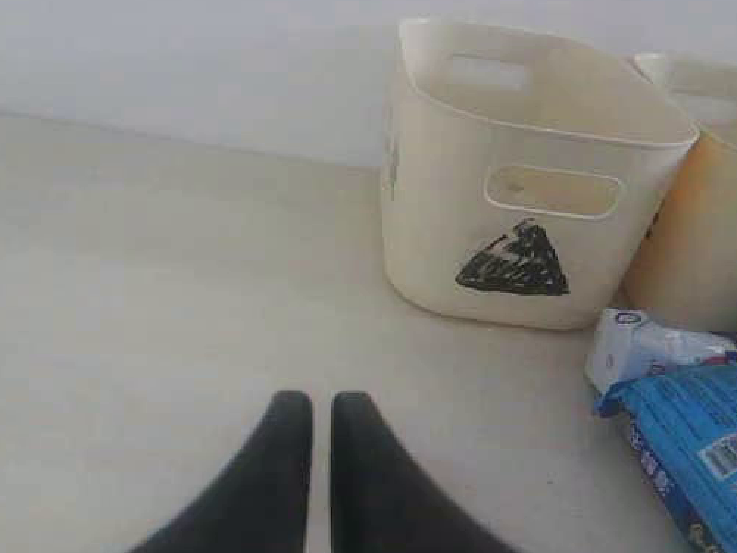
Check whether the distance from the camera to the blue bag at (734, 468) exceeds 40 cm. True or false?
False

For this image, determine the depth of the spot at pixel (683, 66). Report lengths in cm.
Approximately 50.2 cm

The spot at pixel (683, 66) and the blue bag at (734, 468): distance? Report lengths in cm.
Approximately 32.2 cm

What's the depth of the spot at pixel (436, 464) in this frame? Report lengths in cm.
Approximately 32.0 cm

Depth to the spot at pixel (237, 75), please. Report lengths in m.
Approximately 0.557 m

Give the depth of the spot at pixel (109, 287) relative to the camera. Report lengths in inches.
Approximately 15.6 in

